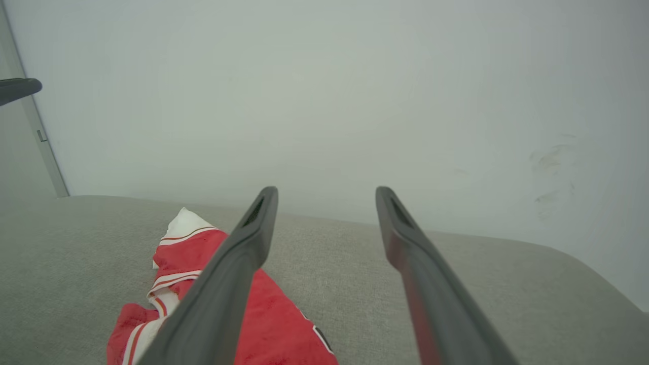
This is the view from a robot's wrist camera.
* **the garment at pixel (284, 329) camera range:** 21.0 cm.
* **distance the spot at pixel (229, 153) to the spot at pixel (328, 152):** 26.0 cm.
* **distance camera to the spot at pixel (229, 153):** 64.1 cm.
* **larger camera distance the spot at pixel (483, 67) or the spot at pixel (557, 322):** The spot at pixel (483, 67).
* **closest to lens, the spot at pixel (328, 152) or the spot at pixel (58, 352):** The spot at pixel (58, 352).
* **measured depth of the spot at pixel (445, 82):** 51.1 cm.
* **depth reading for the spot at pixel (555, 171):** 52.8 cm.
